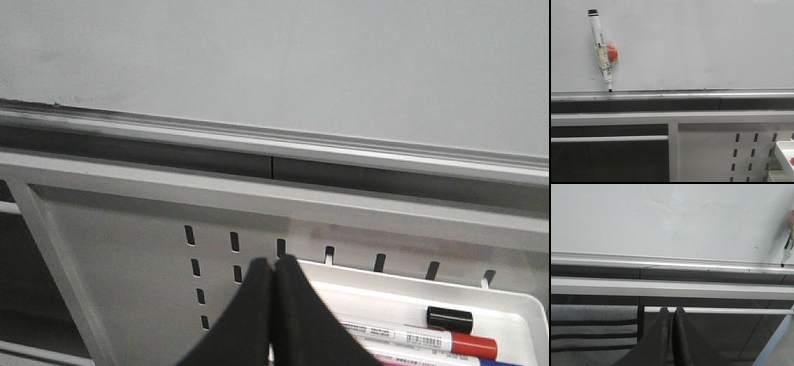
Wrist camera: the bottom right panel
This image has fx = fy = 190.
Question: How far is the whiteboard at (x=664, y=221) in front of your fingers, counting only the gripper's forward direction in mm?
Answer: 145 millimetres

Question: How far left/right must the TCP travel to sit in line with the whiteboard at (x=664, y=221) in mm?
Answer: Left: 7 millimetres

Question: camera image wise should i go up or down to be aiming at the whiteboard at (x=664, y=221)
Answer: Up

